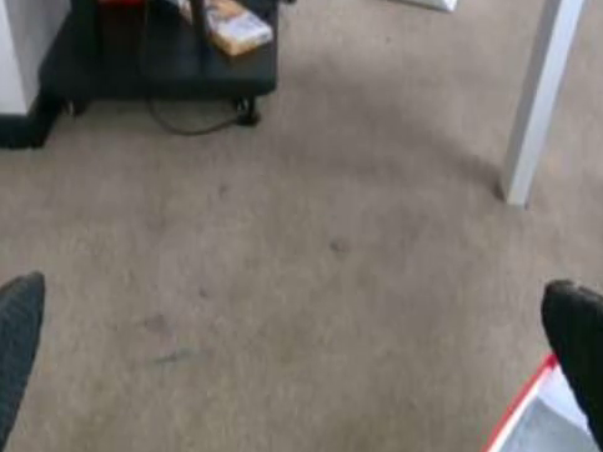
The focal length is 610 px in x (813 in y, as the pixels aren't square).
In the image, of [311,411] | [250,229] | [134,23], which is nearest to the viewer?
[311,411]

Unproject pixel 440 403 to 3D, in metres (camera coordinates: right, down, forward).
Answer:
(0.161, 0.157, 0.720)

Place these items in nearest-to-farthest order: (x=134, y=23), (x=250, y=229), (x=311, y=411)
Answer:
1. (x=311, y=411)
2. (x=250, y=229)
3. (x=134, y=23)

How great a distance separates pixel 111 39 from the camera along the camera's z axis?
1103 millimetres

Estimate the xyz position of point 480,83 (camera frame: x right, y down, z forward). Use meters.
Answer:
(0.347, -0.208, 1.239)

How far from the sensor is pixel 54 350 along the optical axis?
72.8 centimetres

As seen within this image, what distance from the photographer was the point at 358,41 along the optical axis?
1.323 metres

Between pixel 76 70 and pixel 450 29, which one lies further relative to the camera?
pixel 450 29

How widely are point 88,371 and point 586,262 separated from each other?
69.4 cm

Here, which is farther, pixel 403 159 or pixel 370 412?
pixel 403 159

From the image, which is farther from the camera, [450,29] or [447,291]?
[450,29]

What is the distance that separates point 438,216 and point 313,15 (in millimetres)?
587

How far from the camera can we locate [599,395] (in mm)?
110

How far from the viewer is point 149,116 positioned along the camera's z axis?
1.083 metres

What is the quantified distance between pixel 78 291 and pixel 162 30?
483 millimetres

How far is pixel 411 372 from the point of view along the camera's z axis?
2.464 feet

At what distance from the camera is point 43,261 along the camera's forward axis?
827 mm

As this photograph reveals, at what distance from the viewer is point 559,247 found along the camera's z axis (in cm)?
92.6

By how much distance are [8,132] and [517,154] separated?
2.690 feet

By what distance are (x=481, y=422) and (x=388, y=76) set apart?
2.162 ft

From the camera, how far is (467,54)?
51.83 inches

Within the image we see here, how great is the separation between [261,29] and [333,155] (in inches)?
8.89

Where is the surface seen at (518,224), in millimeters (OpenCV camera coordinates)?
(327, 0, 957)
